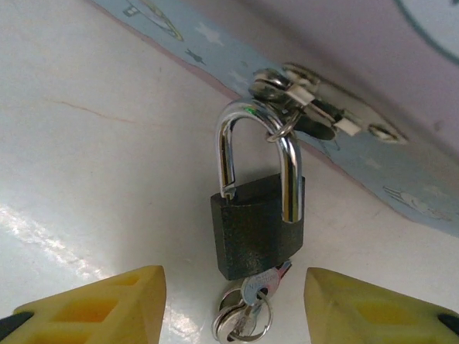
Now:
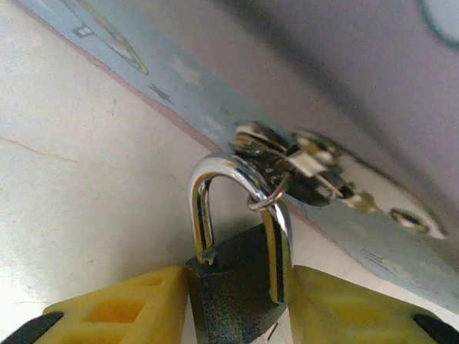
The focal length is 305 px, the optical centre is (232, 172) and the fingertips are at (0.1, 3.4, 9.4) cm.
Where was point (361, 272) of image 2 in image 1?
[392, 215]
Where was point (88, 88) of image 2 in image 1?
[138, 60]
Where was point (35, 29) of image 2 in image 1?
[93, 13]
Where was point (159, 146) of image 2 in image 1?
[198, 105]
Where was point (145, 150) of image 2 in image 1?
[185, 109]
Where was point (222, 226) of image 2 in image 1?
[252, 173]
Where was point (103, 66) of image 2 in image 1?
[148, 39]
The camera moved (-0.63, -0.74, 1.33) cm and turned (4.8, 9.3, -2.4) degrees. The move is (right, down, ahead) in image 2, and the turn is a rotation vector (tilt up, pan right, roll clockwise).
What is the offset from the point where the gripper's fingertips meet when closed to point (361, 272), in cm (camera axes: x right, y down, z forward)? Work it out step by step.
Match in image 1: (392, 215)
Lens distortion: small
Corrected for the turn = (392, 215) rotated by (-4.8, -9.3, 2.4) degrees = (333, 243)
Parallax in y = 243 − 272 = -29 px
Pixels from centre = 243 − 172 = 71 px
Depth = (focal length × move down − pixels from centre × move ahead) / parallax = (305 × (-0.74) − 71 × 1.33) / (-29) = (-225.7 − 94.43) / (-29) = -320.13 / (-29) = 11.0 cm
Right of the camera = (x − centre x) × depth / focal length = (361 − 232) × 11.0 / 305 = 4.7 cm
Down from the camera = (y − centre y) × depth / focal length = (272 − 172) × 11.0 / 305 = 3.6 cm
Offset = (right, down, depth) − fingertips = (4.7, 3.6, 11.0) − (0.1, 3.4, 9.4) = (4.6, 0.2, 1.6) cm
Between the fingers? maybe
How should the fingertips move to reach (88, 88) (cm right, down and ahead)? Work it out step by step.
Match in image 1: (138, 60)
Lens distortion: small
Corrected for the turn = (138, 60) rotated by (-4.8, -9.3, 2.4) degrees = (89, 77)
Parallax in y = 77 − 88 = -11 px
Pixels from centre = 77 − 172 = -95 px
Depth = (focal length × move down − pixels from centre × move ahead) / parallax = (305 × (-0.74) − (-95) × 1.33) / (-11) = (-225.7 − (-126.35)) / (-11) = -99.35 / (-11) = 9.0 cm
Right of the camera = (x − centre x) × depth / focal length = (88 − 232) × 9.0 / 305 = -4.2 cm
Down from the camera = (y − centre y) × depth / focal length = (88 − 172) × 9.0 / 305 = -2.5 cm
Offset = (right, down, depth) − fingertips = (-4.2, -2.5, 9.0) − (0.1, 3.4, 9.4) = (-4.3, -5.9, -0.4) cm
Between the fingers? no
